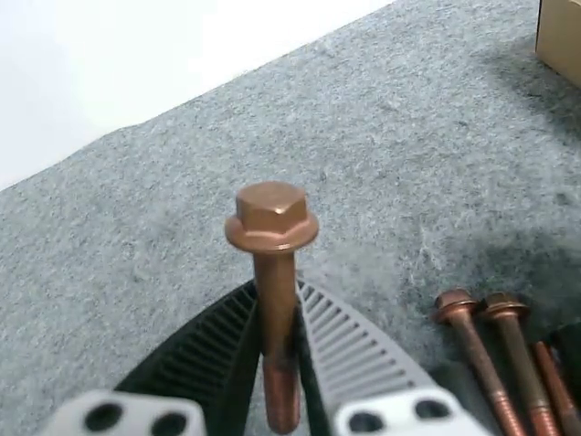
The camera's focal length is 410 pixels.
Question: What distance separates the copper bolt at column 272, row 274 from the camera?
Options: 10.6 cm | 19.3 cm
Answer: 10.6 cm

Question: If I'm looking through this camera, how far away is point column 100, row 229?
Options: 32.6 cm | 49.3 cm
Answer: 32.6 cm

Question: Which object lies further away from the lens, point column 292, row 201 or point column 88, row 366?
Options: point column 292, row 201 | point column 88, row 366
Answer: point column 88, row 366

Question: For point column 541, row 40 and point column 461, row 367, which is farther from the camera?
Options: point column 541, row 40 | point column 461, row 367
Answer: point column 541, row 40

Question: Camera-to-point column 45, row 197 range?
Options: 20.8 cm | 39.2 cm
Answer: 39.2 cm

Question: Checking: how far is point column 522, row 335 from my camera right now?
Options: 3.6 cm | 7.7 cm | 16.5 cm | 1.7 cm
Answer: 16.5 cm

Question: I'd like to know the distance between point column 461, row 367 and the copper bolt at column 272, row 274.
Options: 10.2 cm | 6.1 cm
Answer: 10.2 cm

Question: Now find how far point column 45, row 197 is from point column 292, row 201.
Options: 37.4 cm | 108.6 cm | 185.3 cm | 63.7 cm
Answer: 37.4 cm

